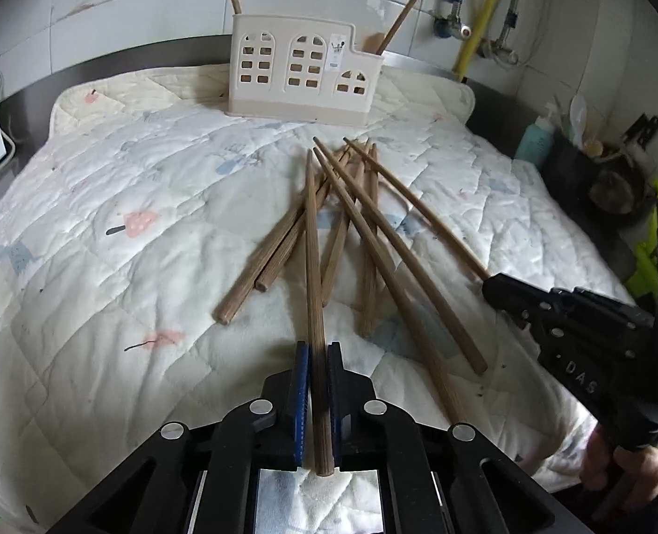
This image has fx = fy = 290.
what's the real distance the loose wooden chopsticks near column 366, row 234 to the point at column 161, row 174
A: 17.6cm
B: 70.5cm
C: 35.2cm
A
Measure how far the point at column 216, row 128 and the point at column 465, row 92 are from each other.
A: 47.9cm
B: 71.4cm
A
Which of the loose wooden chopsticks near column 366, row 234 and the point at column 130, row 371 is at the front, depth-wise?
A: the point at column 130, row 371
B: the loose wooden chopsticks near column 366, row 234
A
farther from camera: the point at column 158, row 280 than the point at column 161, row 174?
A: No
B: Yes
A
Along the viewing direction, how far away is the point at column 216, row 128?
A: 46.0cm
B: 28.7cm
B
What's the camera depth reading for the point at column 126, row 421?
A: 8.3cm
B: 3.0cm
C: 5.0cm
A
